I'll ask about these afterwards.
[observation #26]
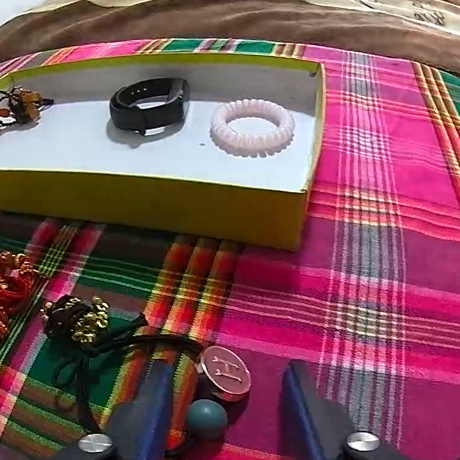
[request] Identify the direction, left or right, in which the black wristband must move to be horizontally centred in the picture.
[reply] right
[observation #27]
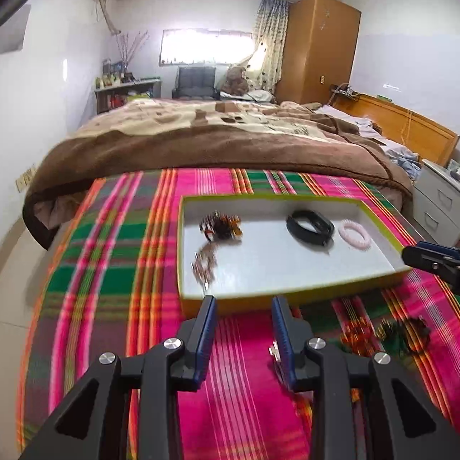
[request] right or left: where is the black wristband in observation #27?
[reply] right
